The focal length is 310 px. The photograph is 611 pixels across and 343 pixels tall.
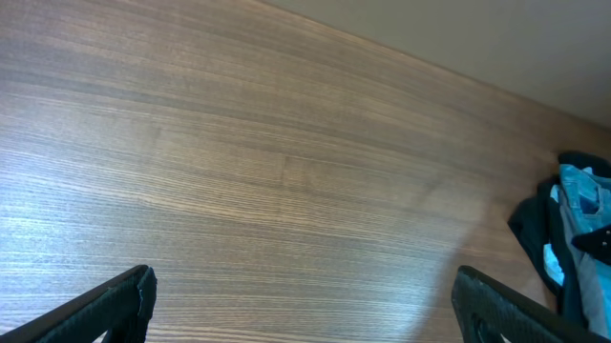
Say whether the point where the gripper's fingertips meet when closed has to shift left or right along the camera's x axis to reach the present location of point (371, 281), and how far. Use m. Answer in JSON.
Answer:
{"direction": "right", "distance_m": 0.088}

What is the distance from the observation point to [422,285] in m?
0.43

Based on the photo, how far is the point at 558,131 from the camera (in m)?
0.71

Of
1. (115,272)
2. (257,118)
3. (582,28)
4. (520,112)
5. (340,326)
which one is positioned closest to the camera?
(115,272)

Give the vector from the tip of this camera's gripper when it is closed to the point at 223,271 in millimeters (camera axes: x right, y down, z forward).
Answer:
(-92, 79, 255)

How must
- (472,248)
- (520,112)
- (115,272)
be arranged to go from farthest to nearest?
1. (520,112)
2. (472,248)
3. (115,272)

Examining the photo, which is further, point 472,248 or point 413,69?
point 413,69

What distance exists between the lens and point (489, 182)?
1.848 feet

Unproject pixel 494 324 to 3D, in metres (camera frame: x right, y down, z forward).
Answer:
(0.047, 0.038, 0.076)

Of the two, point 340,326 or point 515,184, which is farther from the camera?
point 515,184

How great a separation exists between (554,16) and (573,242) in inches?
15.30

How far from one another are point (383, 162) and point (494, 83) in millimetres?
388

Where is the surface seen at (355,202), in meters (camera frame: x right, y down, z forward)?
(0.071, 0.044, 0.446)

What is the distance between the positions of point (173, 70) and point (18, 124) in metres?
0.18

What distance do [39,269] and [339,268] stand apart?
1.043ft

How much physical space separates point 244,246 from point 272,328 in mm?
97

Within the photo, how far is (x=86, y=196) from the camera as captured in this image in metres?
0.33

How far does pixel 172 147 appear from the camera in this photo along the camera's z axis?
0.38 metres

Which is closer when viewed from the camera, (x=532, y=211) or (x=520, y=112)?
(x=532, y=211)

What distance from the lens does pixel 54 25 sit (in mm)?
384

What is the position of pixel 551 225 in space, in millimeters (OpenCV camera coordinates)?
(444, 97, 555)

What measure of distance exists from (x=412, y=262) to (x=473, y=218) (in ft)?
0.51

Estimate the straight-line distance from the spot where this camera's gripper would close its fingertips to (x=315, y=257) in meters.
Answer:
0.31

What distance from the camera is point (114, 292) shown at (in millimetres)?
76

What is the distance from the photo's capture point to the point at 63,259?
0.30 m

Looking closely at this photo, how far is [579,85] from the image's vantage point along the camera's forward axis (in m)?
0.67

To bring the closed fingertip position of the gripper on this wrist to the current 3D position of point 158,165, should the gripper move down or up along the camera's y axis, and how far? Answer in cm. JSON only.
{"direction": "up", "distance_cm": 4.2}
